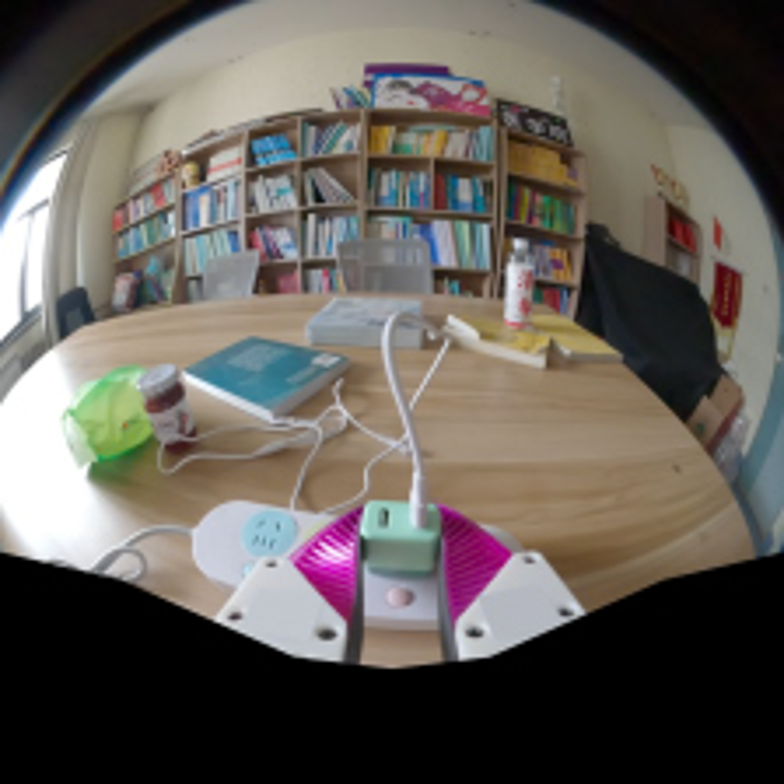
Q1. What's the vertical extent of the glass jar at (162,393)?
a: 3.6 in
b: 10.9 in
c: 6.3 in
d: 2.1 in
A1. a

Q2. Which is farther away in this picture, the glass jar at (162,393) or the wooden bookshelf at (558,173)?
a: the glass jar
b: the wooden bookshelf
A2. b

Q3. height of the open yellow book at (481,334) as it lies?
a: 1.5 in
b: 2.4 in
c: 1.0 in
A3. a

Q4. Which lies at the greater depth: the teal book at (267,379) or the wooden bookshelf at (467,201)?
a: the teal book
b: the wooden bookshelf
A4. b

